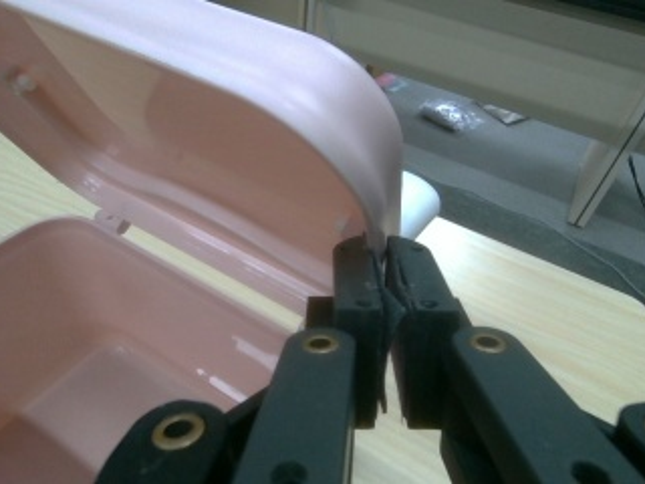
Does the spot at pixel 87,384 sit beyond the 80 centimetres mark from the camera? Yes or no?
no
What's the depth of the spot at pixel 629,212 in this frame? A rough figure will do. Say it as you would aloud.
one hundred seventy-two centimetres
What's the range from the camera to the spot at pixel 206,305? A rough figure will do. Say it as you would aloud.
twenty-five centimetres
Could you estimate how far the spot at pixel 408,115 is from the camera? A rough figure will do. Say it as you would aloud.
two hundred fifteen centimetres
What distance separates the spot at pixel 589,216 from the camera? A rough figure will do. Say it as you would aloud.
one hundred sixty-one centimetres
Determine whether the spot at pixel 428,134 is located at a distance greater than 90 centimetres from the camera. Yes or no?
yes
